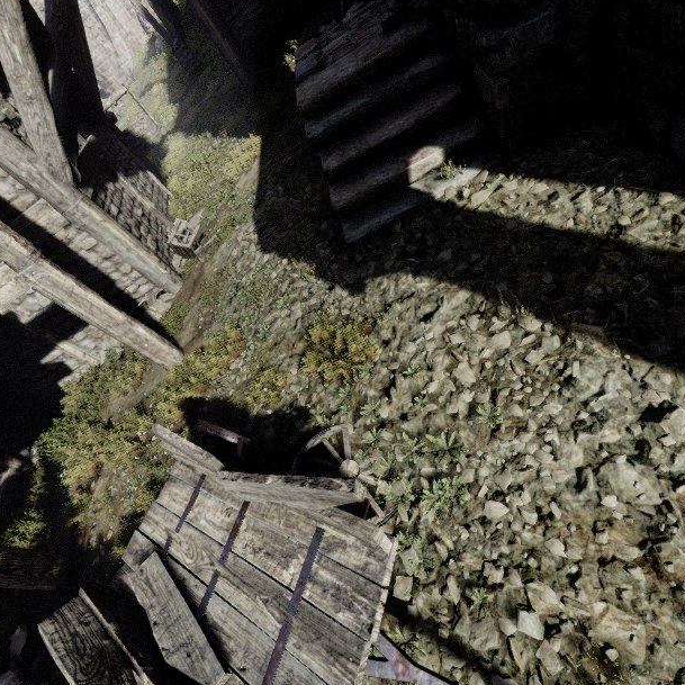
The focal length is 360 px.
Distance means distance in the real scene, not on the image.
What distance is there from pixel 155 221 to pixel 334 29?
5934 mm

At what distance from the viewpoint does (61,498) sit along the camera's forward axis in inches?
254

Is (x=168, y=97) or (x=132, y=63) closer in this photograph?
(x=168, y=97)

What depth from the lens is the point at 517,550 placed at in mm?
2800

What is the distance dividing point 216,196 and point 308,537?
8.82 meters

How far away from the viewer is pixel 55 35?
691 cm

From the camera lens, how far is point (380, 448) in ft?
12.4

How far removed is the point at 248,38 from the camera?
11879 millimetres

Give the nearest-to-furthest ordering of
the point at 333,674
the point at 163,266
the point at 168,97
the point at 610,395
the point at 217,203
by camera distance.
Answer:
the point at 333,674
the point at 610,395
the point at 163,266
the point at 217,203
the point at 168,97

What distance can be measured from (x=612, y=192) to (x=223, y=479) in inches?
188

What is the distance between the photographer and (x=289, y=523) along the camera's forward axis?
304 centimetres

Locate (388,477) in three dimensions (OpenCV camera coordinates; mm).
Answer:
(460, 1341, 3553)

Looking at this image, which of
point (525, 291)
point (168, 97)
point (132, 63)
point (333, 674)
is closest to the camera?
point (333, 674)

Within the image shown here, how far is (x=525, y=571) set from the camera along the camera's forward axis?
2.72 metres

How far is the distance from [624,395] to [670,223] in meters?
1.79

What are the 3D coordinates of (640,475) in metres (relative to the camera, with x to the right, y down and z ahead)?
(2.22, 0.99, 2.64)

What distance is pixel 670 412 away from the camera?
2.72m

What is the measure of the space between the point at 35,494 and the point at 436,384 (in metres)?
7.99

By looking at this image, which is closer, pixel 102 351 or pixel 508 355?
pixel 508 355

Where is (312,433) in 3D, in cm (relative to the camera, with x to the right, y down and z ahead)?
(-36, 110, 433)

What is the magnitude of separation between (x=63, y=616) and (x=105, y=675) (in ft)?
3.44

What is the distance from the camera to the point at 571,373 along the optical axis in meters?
3.17

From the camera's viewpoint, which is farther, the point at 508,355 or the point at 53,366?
the point at 53,366
